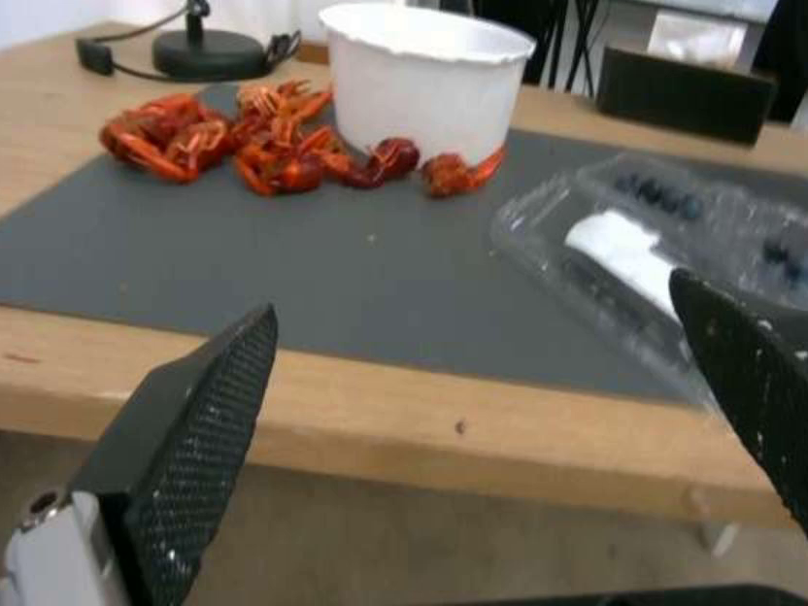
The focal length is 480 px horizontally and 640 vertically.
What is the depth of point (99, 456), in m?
0.072
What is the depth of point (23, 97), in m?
0.491
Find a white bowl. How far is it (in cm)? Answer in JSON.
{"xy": [426, 77], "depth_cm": 40.7}
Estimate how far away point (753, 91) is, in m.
0.645
